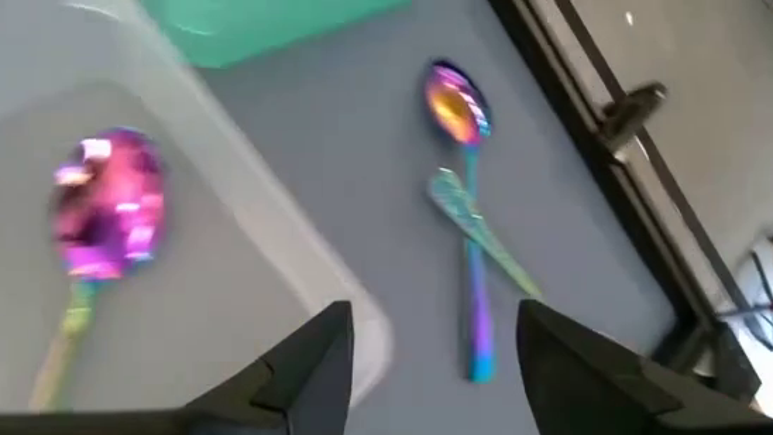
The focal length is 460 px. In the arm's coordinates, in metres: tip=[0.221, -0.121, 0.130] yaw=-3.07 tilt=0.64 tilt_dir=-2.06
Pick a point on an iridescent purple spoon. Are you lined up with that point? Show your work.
Iridescent purple spoon: pixel (109, 199)
Spot straight below the gripper: (309, 333)
Gap right in the picture ≈ -0.092 m
Gap up in the picture ≈ 0.055 m
Picture right, in the arm's axes = (cos(yaw), sin(yaw)) = (cos(-3.07), sin(-3.07)) = (-0.997, -0.072)
Picture up, in the arm's axes = (-sin(yaw), cos(yaw)) = (0.072, -0.997)
Move = gap right * picture right + gap up * picture up = -0.092 * (-0.997, -0.072) + 0.055 * (0.072, -0.997) = (0.096, -0.048) m
Goal = tip + move = (0.221, -0.121) + (0.096, -0.048) = (0.317, -0.169) m
Distance to move = sqrt(0.096^2 + (-0.048)^2) = 0.107 m
Lined up (within 0.02 m)? 0.107 >= 0.02, so no
